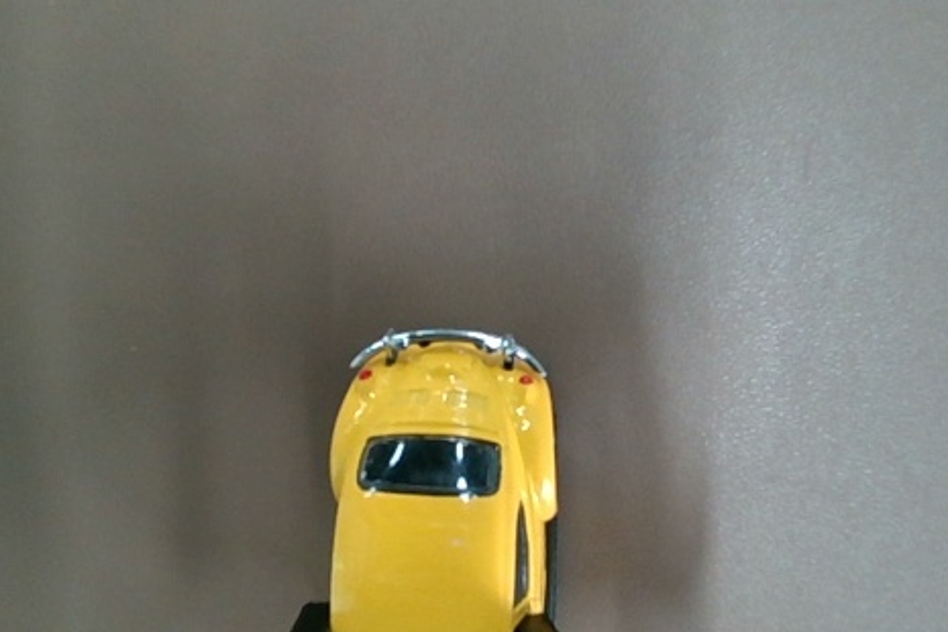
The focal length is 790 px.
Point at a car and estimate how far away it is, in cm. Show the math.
Pixel: (443, 435)
Edges: (332, 578), (550, 579)
Span in the image = sqrt((550 - 332)**2 + (579 - 578)**2) = 218 px
Real span ~ 4.1 cm
Depth = focal length * real span / span in the image = 790 * 4.1 / 218 = 14.9 cm
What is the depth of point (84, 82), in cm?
17.6
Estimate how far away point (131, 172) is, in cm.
17.6
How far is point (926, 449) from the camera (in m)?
0.16
